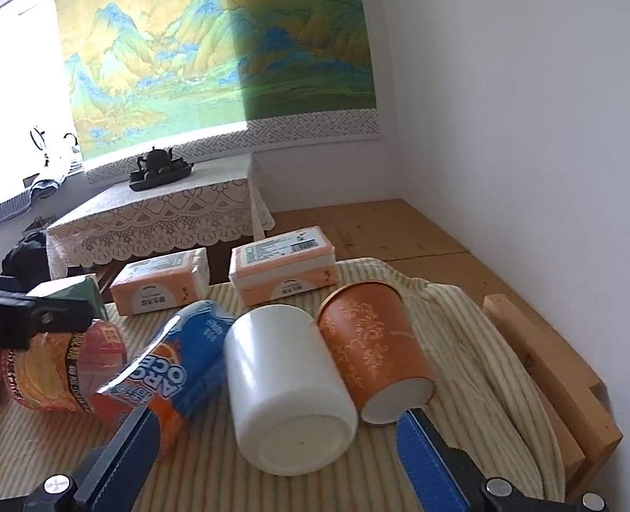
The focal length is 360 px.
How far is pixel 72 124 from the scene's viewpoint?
1.477 meters

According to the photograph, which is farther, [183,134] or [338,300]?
[183,134]

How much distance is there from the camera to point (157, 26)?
1.368 m

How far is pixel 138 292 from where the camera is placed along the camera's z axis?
39.3cm

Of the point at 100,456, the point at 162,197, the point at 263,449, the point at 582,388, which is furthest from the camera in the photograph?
the point at 162,197

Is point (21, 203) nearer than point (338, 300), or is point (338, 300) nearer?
point (338, 300)

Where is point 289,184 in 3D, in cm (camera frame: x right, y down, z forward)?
(-12.2, -36.6, 180.3)

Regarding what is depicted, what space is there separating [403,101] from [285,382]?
1.686 meters

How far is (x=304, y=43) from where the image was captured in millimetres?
1526

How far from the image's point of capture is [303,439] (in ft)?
0.603

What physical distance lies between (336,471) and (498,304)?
304 millimetres

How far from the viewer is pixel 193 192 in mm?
1023

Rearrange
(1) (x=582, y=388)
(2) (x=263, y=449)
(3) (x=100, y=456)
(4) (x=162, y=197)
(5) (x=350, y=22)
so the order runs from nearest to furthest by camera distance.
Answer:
(3) (x=100, y=456)
(2) (x=263, y=449)
(1) (x=582, y=388)
(4) (x=162, y=197)
(5) (x=350, y=22)

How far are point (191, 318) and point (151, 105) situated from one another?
1.646 metres

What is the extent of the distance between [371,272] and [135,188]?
42.97 inches

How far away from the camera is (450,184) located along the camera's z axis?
1.337 metres

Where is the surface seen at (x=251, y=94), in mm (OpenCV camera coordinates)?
(-283, -786, 1596)

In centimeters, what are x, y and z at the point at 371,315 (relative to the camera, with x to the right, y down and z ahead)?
(3.9, 4.0, 24.5)

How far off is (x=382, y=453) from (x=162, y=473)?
153 mm

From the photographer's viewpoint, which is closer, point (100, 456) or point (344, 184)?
point (100, 456)

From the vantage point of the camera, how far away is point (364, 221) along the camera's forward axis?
1.635m

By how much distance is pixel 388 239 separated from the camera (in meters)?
1.430

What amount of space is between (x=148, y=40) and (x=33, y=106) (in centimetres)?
79.6
